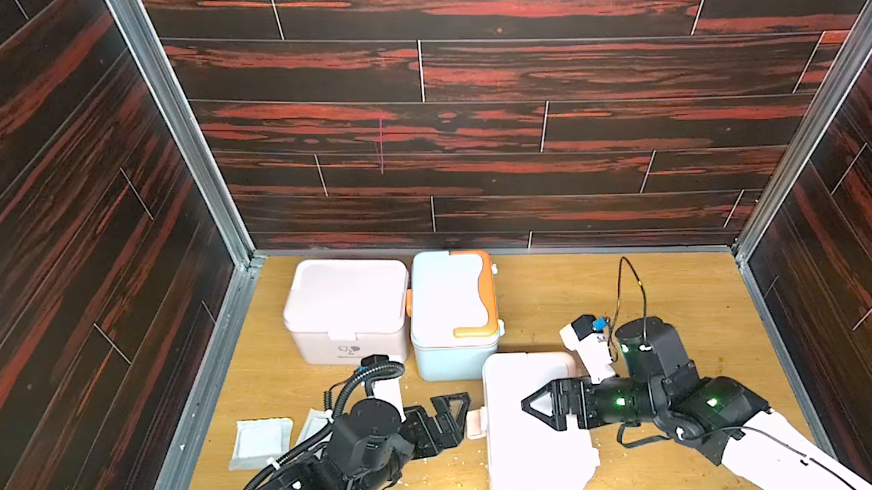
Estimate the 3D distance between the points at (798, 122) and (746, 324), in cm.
40.9
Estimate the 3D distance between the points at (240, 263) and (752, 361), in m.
1.153
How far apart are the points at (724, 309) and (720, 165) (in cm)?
30.4
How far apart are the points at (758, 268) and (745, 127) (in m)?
0.391
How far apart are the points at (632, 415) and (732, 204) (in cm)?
74.4
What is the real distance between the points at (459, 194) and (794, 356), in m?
0.785
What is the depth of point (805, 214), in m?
1.034
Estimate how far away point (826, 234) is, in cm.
97.5
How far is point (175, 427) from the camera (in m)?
0.990
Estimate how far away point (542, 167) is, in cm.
105.3
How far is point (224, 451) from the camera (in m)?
0.923
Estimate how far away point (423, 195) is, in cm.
112.0
